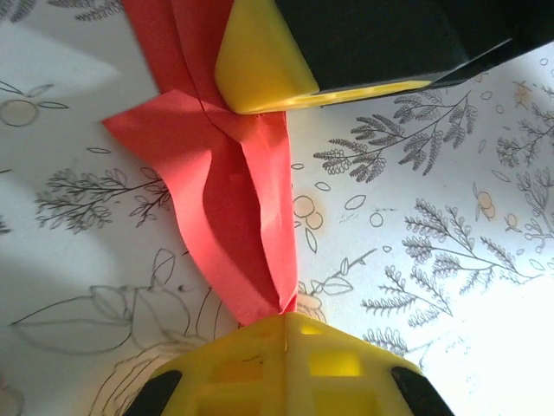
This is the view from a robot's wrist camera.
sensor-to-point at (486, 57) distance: 9.5 cm
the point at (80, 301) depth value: 8.6 cm
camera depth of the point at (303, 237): 11.7 cm
